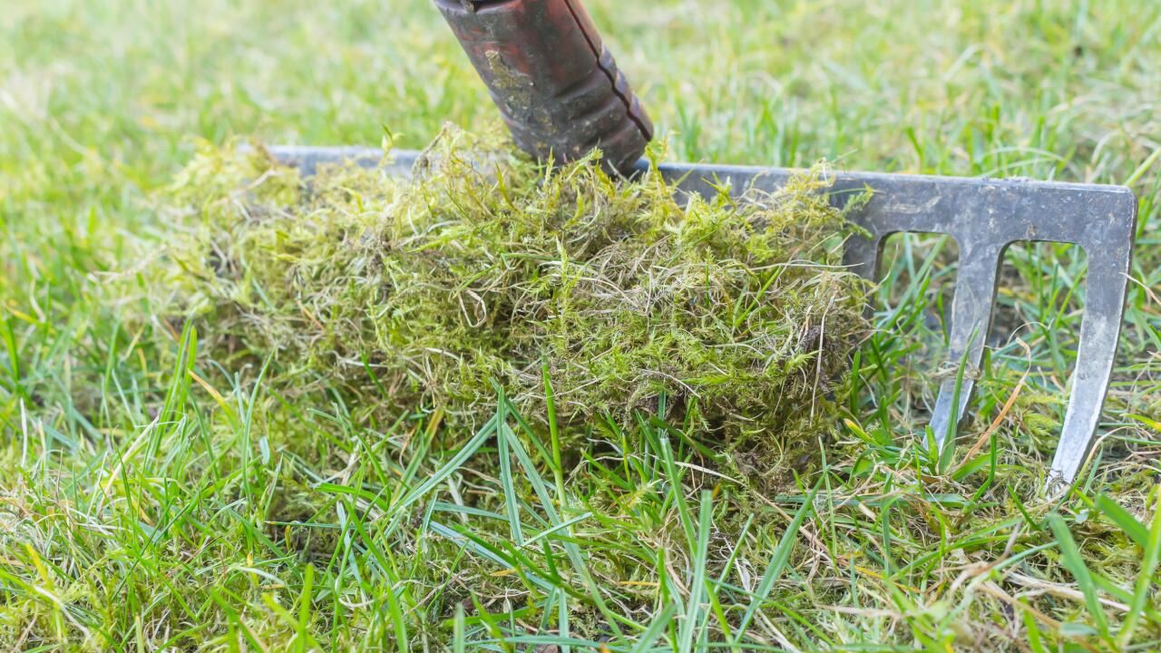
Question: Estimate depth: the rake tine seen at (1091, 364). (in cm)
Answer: 29.3

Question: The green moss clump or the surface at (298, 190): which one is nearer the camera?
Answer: green moss clump

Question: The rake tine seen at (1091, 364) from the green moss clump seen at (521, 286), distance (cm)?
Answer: 16.2

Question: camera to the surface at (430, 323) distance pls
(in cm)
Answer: 31.3

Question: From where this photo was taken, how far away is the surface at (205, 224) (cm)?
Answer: 37.0

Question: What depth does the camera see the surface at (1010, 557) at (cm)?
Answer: 26.3

